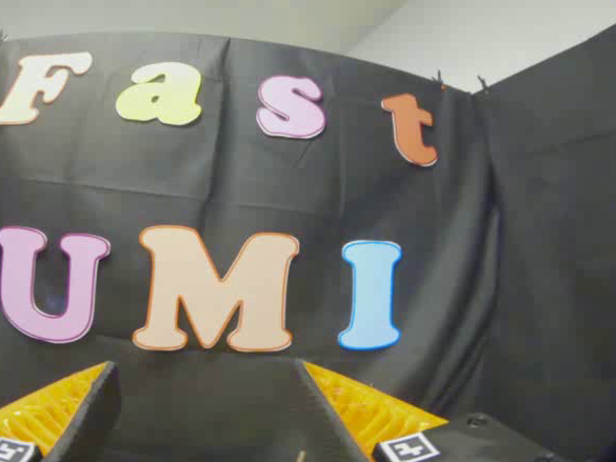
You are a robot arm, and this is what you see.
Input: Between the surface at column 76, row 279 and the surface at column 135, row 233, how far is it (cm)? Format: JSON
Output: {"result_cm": 18.0}
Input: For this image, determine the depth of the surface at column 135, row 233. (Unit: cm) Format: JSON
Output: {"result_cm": 66.9}
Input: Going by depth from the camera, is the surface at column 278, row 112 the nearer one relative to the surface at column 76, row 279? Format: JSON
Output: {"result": false}
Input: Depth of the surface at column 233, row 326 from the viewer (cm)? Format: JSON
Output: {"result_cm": 69.0}
